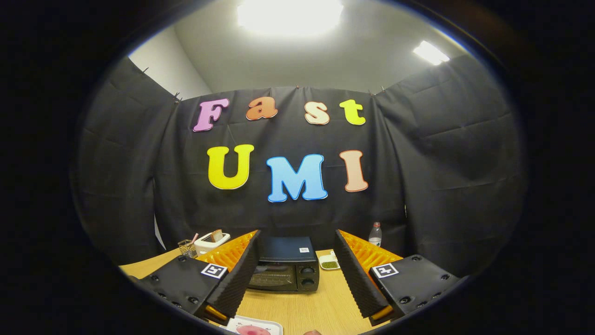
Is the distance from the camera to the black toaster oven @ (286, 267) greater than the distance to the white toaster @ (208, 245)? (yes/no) no
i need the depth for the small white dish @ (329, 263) ~563 millimetres
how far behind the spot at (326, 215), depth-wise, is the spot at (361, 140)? ~155 millimetres
